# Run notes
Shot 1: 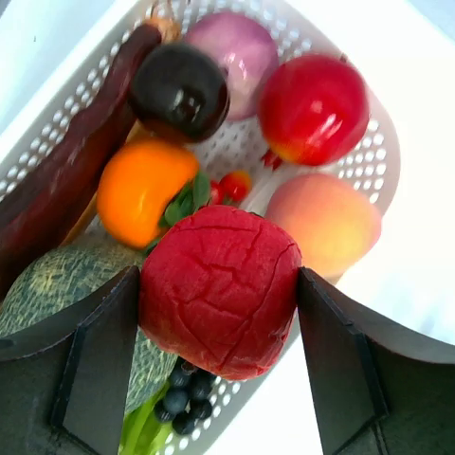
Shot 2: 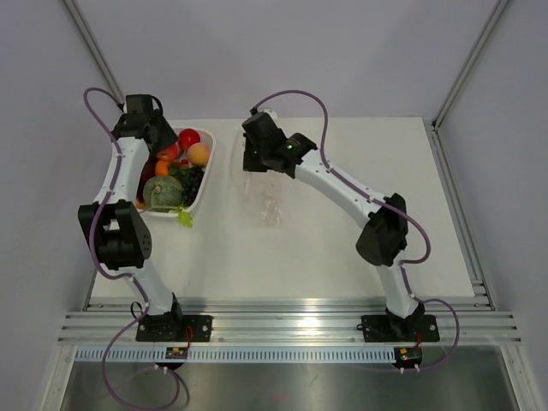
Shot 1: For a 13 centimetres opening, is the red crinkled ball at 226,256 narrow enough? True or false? true
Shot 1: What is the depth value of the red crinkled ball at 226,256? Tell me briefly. 12.9 centimetres or so.
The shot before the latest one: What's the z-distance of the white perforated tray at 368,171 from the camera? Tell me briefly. Approximately 31.2 centimetres.
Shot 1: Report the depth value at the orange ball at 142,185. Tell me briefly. 24.5 centimetres or so.
